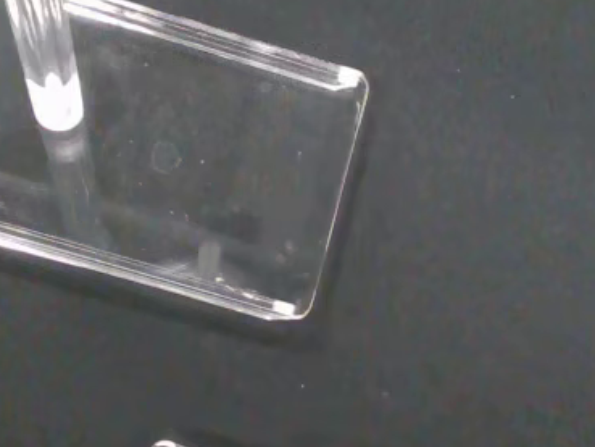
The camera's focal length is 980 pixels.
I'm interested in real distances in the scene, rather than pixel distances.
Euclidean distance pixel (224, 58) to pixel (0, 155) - 3.4 in.
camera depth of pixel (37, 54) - 11.5 in.
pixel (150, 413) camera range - 12.3 in.
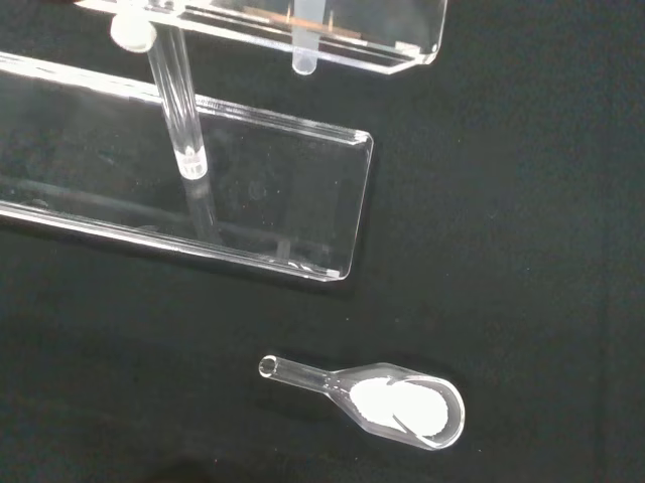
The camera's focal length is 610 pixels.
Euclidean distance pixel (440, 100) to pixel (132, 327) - 9.3 in.
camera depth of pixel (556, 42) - 16.8 in.
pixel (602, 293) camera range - 14.3 in.
